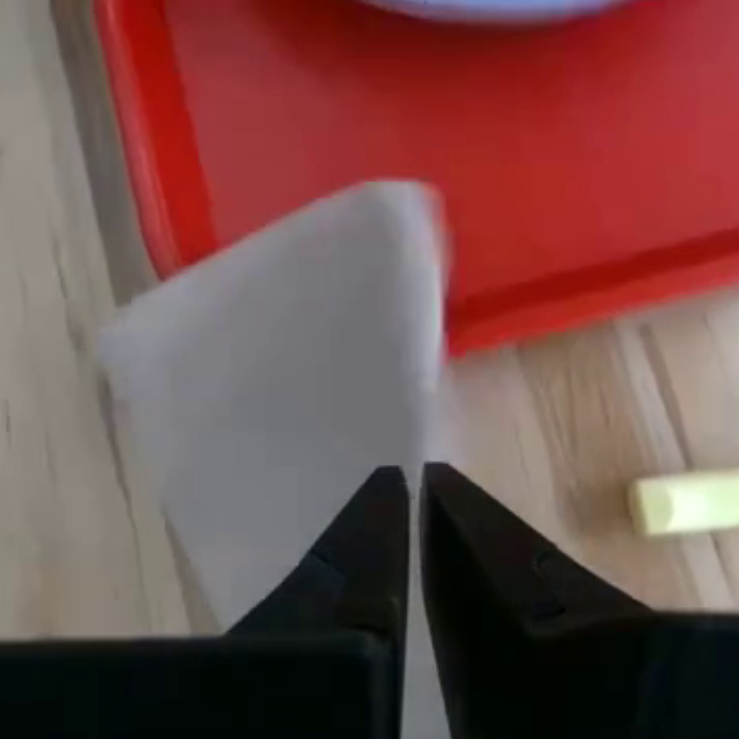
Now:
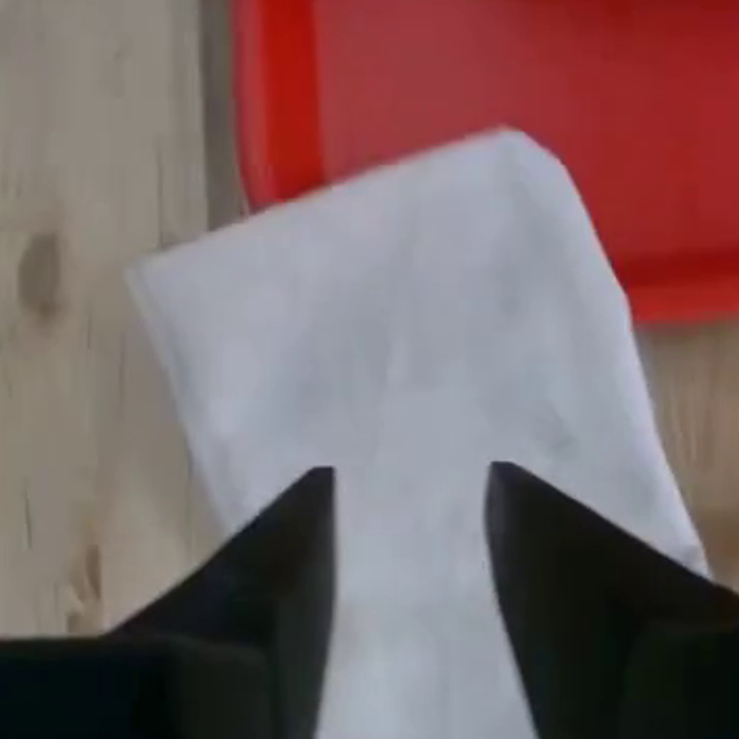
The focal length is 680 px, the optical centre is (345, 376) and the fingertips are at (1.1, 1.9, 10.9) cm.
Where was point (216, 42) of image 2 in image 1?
[96, 133]
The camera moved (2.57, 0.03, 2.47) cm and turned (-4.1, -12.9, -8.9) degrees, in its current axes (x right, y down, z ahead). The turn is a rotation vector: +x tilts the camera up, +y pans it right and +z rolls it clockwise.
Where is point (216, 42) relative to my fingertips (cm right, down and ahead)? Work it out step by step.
In image 1: (96, 133)
Lens distortion: small
With the camera's turn undone = (96, 133) rotated by (4.1, 12.9, 8.9) degrees = (296, 66)
Shift in x = 296 - 216 = 80 px
Pixels from centre = 296 - 345 = -49 px
Depth = (focal length * move right - pixels from centre * move ahead) / shift = (680 * 2.57 - (-49) * 2.47) / 80 = (1747.6 - (-121.03)) / 80 = 1868.63 / 80 = 23.4 cm
Right of the camera = (x - centre x) * depth / focal length = (216 - 345) * 23.4 / 680 = -4.4 cm
Down from the camera = (y - centre y) * depth / focal length = (42 - 376) * 23.4 / 680 = -11.5 cm
Offset = (right, down, depth) - fingertips = (-4.4, -11.5, 23.4) - (1.1, 1.9, 10.9) = (-5.5, -13.4, 12.5) cm
Would the fingertips close on that exact spot? no
